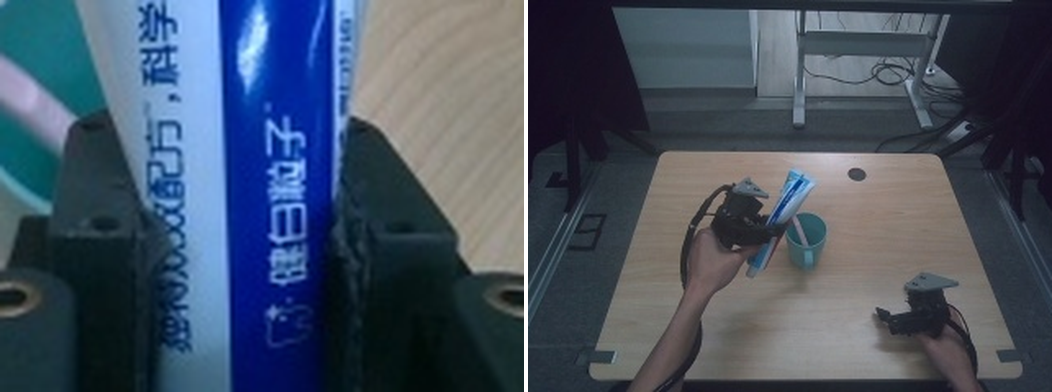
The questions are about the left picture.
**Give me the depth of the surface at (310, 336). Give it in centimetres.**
Estimated at 8.7 cm.

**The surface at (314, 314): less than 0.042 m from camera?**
No.

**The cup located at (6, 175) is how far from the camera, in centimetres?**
The cup located at (6, 175) sits about 18.6 cm away.

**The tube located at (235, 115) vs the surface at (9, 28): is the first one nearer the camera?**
Yes.

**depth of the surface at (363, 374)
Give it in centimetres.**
The camera is 8.4 cm from the surface at (363, 374).

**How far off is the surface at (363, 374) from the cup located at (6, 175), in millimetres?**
Straight line: 126 mm.

